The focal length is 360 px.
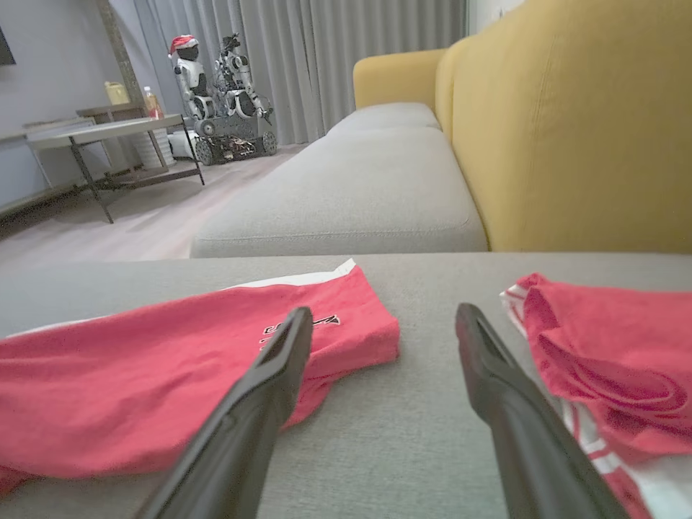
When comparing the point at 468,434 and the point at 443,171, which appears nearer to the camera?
the point at 468,434

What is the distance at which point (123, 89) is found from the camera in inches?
112.21

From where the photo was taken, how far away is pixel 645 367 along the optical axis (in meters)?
0.169

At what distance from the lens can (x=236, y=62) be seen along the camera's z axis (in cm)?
324.7

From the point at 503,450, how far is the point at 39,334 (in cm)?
30.9

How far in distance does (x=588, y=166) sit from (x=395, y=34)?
3.394 meters

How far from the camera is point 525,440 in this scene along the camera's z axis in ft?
0.202

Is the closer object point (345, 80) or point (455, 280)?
point (455, 280)

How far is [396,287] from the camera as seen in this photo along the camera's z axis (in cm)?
34.4

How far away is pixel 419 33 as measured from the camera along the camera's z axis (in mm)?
3225

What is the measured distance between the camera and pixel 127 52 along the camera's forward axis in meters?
3.209

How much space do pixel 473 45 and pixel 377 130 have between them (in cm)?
51.3

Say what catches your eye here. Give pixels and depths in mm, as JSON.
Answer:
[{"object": "garment", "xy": [135, 381], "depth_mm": 236}]

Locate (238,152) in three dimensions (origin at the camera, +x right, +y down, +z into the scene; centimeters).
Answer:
(-94.1, -93.8, 331.7)

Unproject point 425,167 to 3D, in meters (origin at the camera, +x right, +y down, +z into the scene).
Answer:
(0.191, -0.218, 0.852)

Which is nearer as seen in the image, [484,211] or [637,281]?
[637,281]

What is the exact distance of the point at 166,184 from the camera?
108.72 inches

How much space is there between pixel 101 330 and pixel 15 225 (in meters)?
2.687
